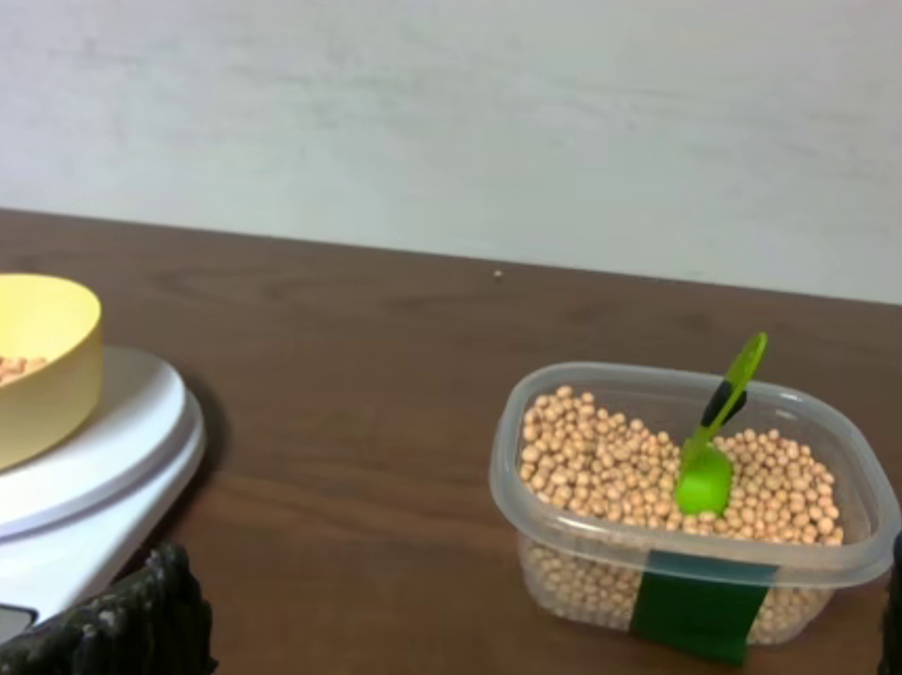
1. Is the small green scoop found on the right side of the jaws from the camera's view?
yes
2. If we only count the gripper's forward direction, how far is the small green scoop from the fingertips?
18.0 cm in the pointing direction.
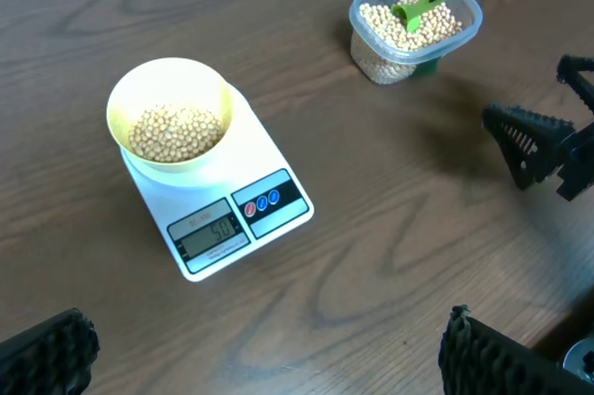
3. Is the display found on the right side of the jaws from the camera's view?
no
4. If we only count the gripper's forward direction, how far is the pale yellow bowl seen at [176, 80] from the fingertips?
32.6 cm in the pointing direction.
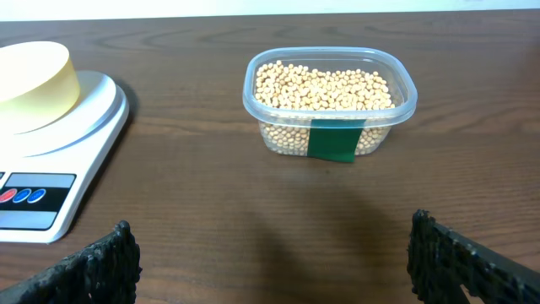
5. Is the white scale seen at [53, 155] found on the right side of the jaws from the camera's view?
no
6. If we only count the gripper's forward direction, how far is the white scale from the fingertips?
17.3 cm in the pointing direction.
